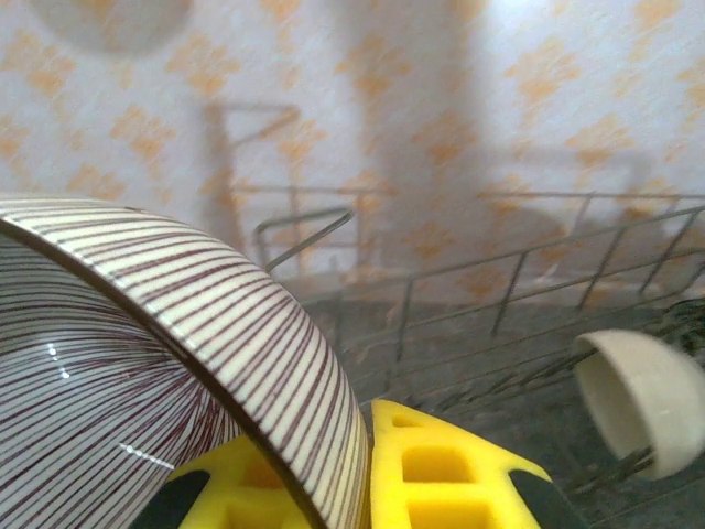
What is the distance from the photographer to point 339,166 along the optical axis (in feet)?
1.39

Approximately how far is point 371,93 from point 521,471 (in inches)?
14.04

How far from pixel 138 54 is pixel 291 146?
0.15 metres

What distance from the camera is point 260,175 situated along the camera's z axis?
43.2 cm

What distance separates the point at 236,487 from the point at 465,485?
3.2 centimetres

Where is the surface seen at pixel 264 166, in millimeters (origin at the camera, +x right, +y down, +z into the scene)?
(-91, -93, 425)

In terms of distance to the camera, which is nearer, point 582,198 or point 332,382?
point 332,382

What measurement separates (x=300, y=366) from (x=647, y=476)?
0.36 metres

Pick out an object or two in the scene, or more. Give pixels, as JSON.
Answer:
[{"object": "striped bowl", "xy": [165, 353]}]

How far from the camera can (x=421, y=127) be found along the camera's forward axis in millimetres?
393

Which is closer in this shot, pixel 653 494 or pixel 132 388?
pixel 132 388

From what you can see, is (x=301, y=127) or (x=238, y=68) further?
(x=301, y=127)

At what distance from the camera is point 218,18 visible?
13.20 inches

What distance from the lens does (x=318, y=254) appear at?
50.2 cm

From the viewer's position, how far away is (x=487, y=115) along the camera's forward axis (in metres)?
0.38

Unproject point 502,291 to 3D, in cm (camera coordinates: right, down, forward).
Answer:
(18.1, 3.8, 53.4)

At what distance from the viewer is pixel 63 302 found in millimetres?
100

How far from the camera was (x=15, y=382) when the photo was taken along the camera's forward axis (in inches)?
4.06
